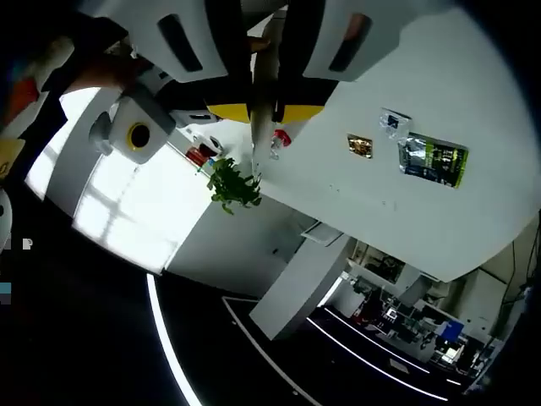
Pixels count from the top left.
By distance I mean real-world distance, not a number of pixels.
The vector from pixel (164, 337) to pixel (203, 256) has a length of 1.74m.
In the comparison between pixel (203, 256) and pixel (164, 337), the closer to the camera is pixel (164, 337).
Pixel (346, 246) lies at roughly 2.71m from the camera.
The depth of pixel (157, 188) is 2.18m.
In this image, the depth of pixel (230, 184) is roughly 1.04m.
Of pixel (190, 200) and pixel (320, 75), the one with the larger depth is pixel (190, 200).
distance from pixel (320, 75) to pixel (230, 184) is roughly 1.02m
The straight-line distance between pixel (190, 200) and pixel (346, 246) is 2.60m.
